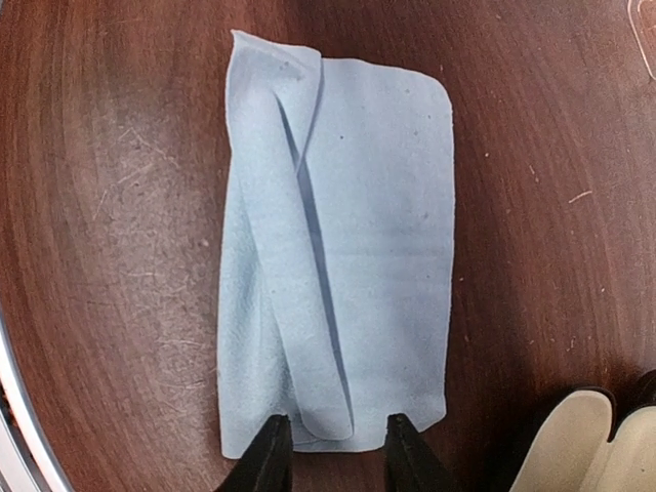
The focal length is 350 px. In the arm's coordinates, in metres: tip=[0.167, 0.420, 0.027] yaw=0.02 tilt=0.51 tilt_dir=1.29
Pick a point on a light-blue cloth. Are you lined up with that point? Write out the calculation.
Light-blue cloth: at (338, 253)
Where the gripper would land: (333, 416)
Error right in the image ≈ 0.003 m
Error up in the image ≈ 0.053 m
Image right, in the arm's axes = (cos(yaw), sin(yaw)) = (cos(0.02), sin(0.02)) = (1.000, 0.020)
Image up, in the arm's axes = (-sin(yaw), cos(yaw)) = (-0.020, 1.000)
Move = error right × image right + error up × image up = 0.003 × (1.000, 0.020) + 0.053 × (-0.020, 1.000) = (0.002, 0.053) m
Target = tip + move = (0.167, 0.420) + (0.002, 0.053) = (0.169, 0.473) m
Distance to move = √(0.002² + 0.053²) = 0.053 m
Lined up (within 0.02 m)? 0.053 ≥ 0.02, so no
